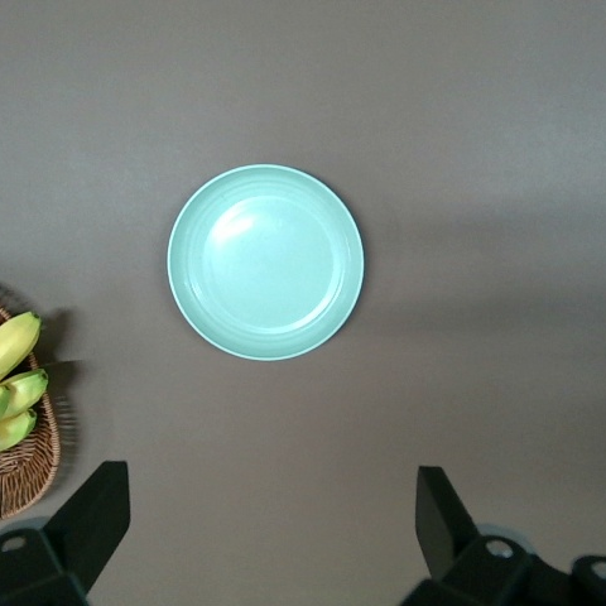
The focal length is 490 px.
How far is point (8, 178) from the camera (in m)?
0.50
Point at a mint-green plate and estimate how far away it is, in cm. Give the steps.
Position in the image: (265, 245)
Opposite edges: (167, 261), (362, 261)
Apparent size = 362 − 167 = 195 px
True size ≈ 19.8 cm
Depth = focal length × true size ÷ apparent size = 490 × 19.8 ÷ 195 = 49.8 cm
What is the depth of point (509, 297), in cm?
52.2
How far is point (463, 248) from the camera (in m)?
0.51
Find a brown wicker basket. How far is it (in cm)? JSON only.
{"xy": [15, 476], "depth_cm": 56.0}
